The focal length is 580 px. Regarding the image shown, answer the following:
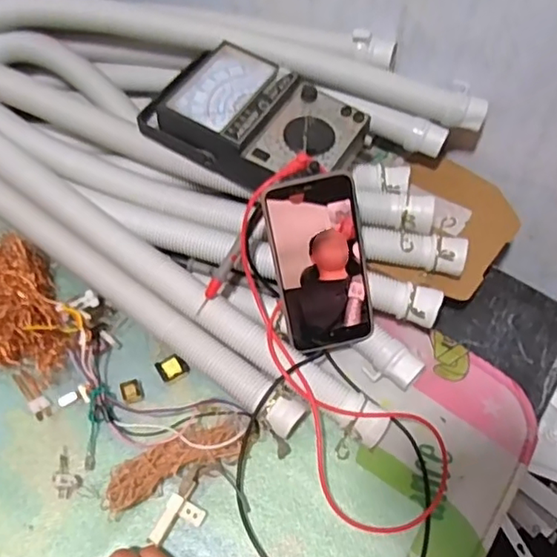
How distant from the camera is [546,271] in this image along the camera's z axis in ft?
2.29

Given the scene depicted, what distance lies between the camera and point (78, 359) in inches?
20.06

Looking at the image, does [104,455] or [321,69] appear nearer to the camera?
[104,455]

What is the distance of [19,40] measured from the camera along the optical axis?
1.991ft

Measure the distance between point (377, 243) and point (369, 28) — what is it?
8.80 inches

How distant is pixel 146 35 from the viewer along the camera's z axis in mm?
615

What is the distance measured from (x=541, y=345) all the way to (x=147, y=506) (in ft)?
1.31

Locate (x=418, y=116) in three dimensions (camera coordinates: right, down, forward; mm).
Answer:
(139, -161, 580)

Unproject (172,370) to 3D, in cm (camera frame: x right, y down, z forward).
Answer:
(-9.5, 8.2, 52.4)

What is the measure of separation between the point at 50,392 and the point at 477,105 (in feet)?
1.56

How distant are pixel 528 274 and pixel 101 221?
1.640ft

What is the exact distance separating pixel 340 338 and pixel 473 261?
0.16 meters

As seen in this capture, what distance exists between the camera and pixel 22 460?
486 mm

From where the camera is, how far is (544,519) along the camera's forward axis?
610mm

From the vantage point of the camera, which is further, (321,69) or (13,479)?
(321,69)

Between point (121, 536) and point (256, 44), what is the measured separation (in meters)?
0.47

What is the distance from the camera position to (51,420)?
50.4 centimetres

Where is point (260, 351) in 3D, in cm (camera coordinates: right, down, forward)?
(-1.5, 6.3, 50.3)

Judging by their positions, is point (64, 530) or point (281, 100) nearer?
point (64, 530)

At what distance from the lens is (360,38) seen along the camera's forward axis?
0.57 metres

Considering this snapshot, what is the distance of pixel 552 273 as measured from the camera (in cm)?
69.5

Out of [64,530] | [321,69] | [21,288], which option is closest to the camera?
[64,530]

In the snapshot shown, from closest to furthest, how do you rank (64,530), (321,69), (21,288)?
(64,530) → (21,288) → (321,69)
